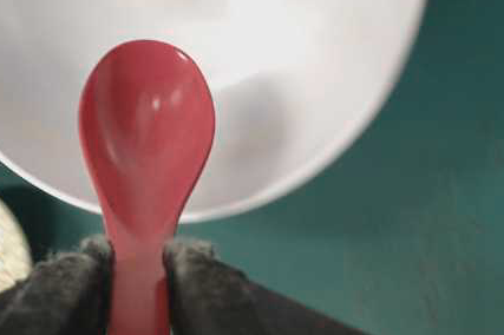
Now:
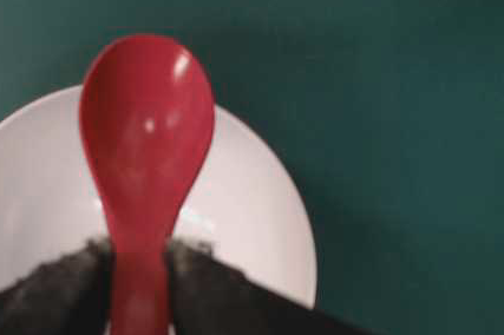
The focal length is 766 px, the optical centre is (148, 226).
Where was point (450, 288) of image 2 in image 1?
out of view
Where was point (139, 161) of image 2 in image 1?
moved
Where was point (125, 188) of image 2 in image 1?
moved
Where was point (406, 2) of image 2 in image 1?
out of view
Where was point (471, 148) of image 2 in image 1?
out of view
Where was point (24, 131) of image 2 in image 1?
out of view
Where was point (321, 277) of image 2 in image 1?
out of view
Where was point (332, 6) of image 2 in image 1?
out of view
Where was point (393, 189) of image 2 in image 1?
out of view
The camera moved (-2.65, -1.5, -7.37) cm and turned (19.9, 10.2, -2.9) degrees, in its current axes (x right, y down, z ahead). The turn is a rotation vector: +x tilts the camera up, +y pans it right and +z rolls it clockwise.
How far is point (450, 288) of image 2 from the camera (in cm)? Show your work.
In image 1: out of view, so can't triangulate
Depth ≈ 36.5 cm
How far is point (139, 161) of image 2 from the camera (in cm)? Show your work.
In image 1: it moved, so can't triangulate
Depth ≈ 17.9 cm
